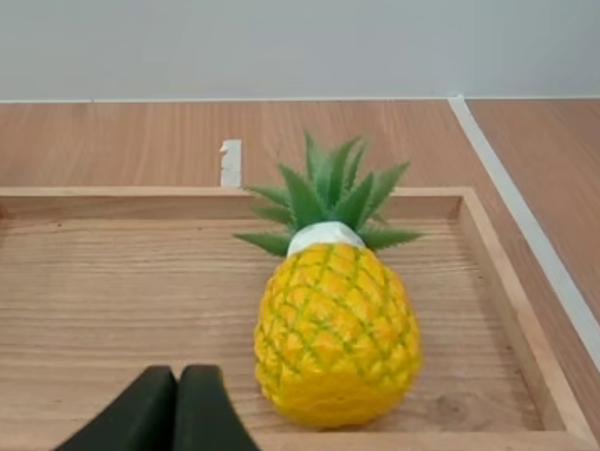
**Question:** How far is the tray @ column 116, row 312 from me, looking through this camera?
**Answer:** 28.7 centimetres.

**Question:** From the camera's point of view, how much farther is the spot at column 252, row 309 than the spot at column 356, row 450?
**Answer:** 7.2 centimetres.

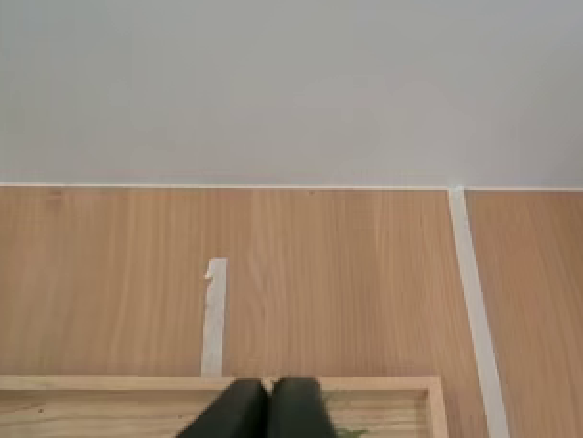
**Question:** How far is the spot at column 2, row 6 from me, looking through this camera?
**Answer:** 39.2 centimetres.

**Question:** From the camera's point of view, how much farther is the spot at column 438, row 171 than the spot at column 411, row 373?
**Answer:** 6.9 centimetres.

